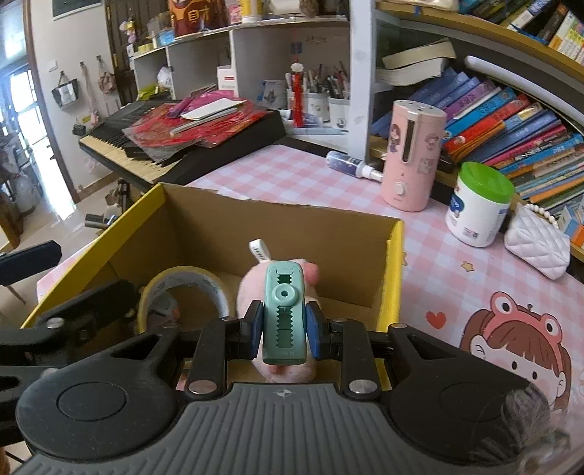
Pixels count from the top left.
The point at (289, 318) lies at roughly 13 centimetres from the camera.
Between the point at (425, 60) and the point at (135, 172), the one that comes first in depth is the point at (425, 60).
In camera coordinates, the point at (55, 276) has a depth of 32 centimetres.
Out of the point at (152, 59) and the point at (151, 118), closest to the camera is the point at (151, 118).
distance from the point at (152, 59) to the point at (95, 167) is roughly 146 centimetres
